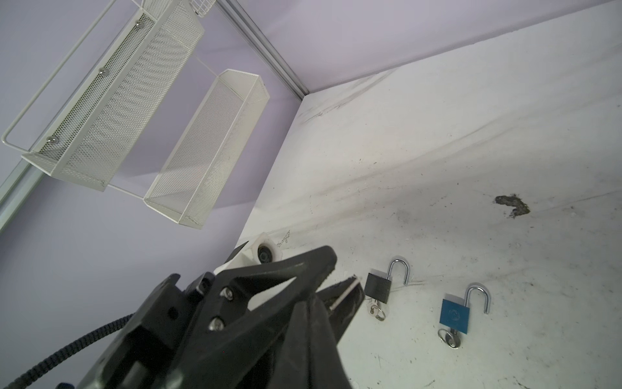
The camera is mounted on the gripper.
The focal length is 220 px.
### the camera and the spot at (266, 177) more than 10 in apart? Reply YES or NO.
YES

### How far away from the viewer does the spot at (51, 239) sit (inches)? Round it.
15 in

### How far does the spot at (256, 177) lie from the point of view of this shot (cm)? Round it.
66 cm

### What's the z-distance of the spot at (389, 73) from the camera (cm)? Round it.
48 cm

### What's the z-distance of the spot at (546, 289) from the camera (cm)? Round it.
21 cm

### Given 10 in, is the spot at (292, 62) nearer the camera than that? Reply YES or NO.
NO

